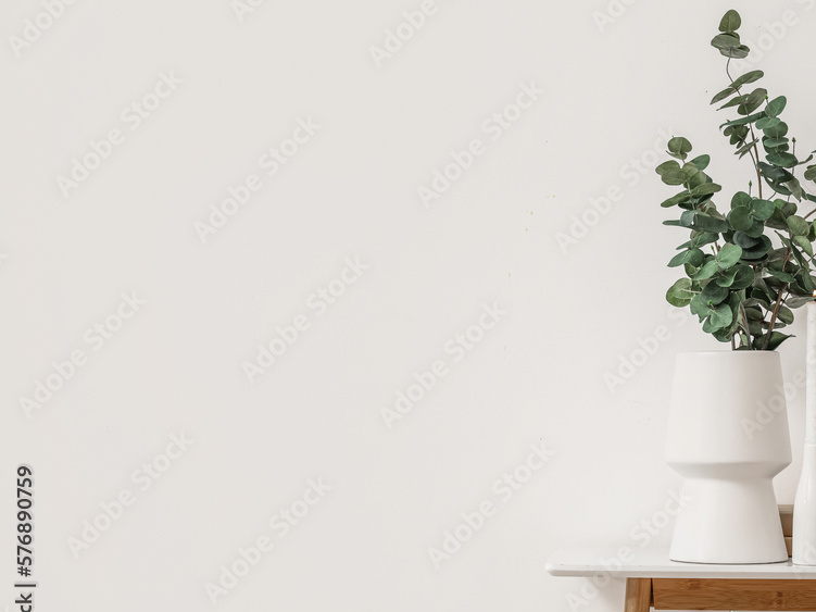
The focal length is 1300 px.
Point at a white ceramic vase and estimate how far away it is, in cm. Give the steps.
Location: (728, 457)
Opposite edges: (728, 350), (728, 563)
Size in the image = 563 − 350 = 213 px
Real size ≈ 29.7 cm
Depth = focal length × real size / size in the image = 1300 × 29.7 / 213 = 181.3 cm
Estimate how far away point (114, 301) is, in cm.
211.1
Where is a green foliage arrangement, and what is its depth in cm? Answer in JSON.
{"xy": [738, 232], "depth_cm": 184.6}
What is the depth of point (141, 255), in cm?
211.4
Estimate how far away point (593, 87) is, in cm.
206.8
